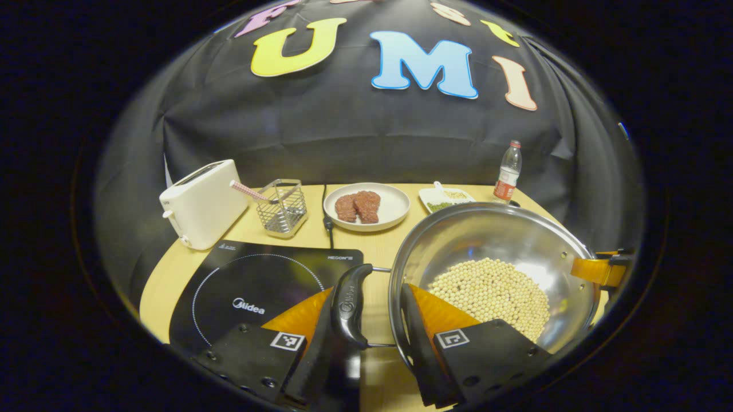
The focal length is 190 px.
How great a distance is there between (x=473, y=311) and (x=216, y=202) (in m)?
0.541

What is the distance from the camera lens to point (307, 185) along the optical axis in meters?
0.632

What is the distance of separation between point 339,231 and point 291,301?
0.750ft

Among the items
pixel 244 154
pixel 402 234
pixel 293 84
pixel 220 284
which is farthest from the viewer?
pixel 244 154

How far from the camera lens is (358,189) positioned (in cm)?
54.1

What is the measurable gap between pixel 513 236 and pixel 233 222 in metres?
0.637

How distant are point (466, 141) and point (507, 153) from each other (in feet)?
0.567

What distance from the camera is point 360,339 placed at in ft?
0.262

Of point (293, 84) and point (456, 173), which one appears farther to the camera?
point (456, 173)

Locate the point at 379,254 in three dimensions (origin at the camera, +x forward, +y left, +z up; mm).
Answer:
(335, -25, -99)

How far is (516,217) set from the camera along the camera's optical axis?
7.98 inches

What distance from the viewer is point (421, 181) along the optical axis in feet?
2.071

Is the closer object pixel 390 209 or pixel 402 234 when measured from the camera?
pixel 402 234

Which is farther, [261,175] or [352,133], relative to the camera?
[261,175]

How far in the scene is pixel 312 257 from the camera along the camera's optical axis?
259 mm

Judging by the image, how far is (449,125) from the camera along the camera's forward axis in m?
0.516

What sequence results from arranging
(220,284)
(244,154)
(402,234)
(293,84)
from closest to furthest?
(220,284)
(402,234)
(293,84)
(244,154)

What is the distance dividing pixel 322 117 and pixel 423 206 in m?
0.440

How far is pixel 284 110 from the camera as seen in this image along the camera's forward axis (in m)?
0.477

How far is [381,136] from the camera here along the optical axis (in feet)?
1.804

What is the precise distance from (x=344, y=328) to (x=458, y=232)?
190 millimetres

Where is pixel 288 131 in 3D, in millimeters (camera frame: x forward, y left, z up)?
(520, 257, 292)

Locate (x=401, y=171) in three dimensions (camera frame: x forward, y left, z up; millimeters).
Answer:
(614, -123, 147)
